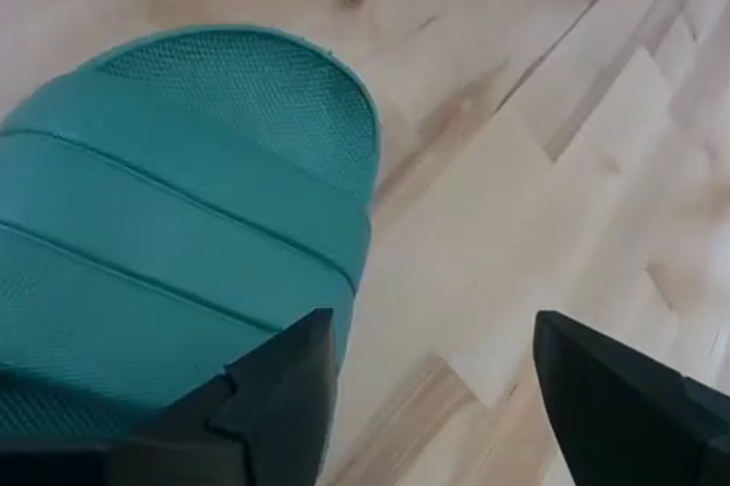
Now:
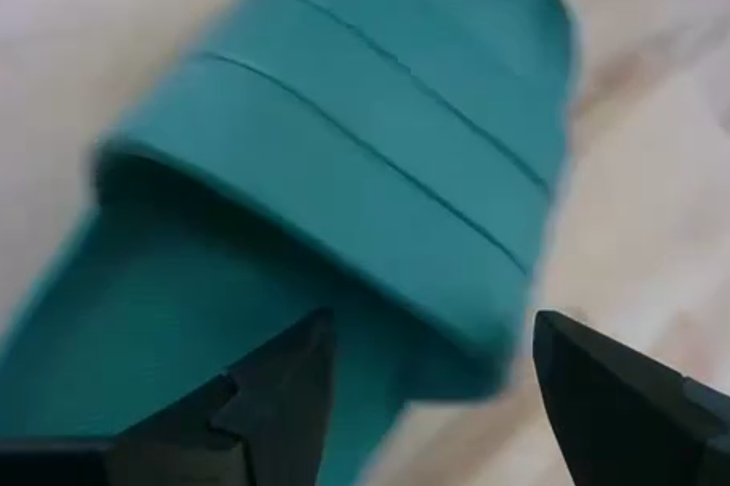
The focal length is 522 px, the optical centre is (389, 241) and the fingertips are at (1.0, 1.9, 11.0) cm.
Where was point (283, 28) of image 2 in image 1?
[29, 167]
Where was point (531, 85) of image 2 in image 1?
[332, 184]
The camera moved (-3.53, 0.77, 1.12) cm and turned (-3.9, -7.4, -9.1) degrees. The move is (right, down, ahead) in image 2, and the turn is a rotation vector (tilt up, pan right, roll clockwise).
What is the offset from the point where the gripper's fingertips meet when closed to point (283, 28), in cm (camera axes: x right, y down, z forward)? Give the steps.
Same point in image 1: (29, 167)
Lens distortion: small
Without the rotation = (29, 167) rotated by (3.9, 7.4, 9.1) degrees = (134, 89)
Parallax in x = 134 − 283 = -149 px
Pixels from centre = 134 − 389 = -255 px
Depth = (focal length × move right − pixels from centre × move ahead) / parallax = (522 × (-3.53) − (-255) × 1.12) / (-149) = (-1842.66 − (-285.6)) / (-149) = -1557.06 / (-149) = 10.5 cm
Right of the camera = (x − centre x) × depth / focal length = (283 − 389) × 10.5 / 522 = -2.1 cm
Down from the camera = (y − centre y) × depth / focal length = (28 − 241) × 10.5 / 522 = -4.3 cm
Offset = (right, down, depth) − fingertips = (-2.1, -4.3, 10.5) − (1.0, 1.9, 11.0) = (-3.1, -6.2, -0.5) cm
Between the fingers? no
